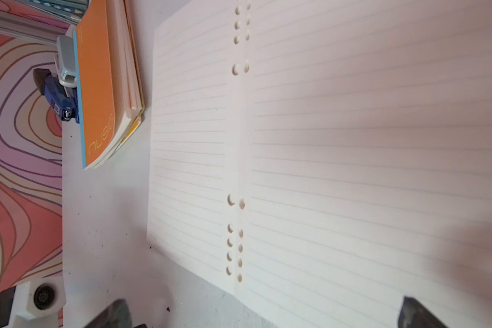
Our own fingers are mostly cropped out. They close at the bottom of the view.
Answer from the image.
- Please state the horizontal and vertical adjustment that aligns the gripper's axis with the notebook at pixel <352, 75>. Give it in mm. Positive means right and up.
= (41, 60)
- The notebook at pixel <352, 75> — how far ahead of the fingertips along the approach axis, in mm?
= 77
